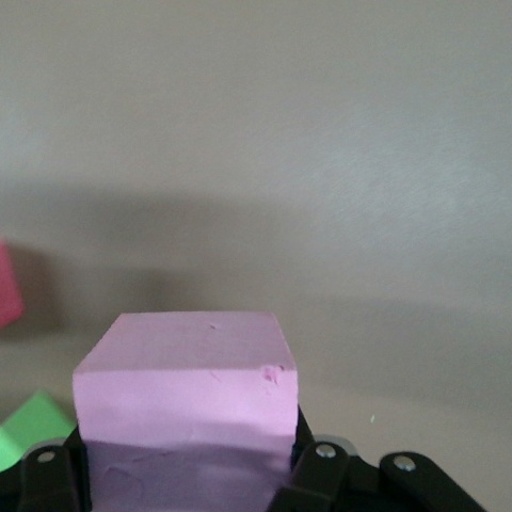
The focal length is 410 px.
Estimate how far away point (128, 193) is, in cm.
29.7
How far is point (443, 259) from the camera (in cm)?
28.6
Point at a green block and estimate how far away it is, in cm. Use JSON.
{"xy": [37, 421], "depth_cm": 30.2}
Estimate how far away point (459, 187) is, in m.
0.28
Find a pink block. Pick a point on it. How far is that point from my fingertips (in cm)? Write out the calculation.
Where the fingertips would meet: pixel (197, 408), depth ≈ 16.4 cm
Pink block: pixel (187, 395), depth ≈ 11.6 cm
Ahead = object depth - fingertip depth = 11.6 - 16.4 = -4.8 cm
Right of the fingertips ≈ 0.0 cm
Down from the fingertips ≈ -2.1 cm
Total distance = √(ahead² + right² + down²) = √((-4.8)² + 0.0² + (-2.1)²) = 5.2 cm
